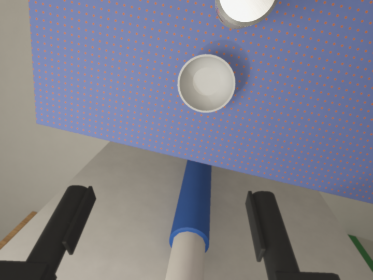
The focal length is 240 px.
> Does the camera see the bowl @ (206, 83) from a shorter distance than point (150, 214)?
yes
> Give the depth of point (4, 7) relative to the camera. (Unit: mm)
1051 millimetres
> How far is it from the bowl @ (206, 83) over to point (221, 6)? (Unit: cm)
15.6 centimetres
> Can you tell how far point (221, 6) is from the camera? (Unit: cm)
24.8 centimetres
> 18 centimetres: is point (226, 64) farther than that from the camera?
yes
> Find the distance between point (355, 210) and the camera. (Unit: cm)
126.1 centimetres
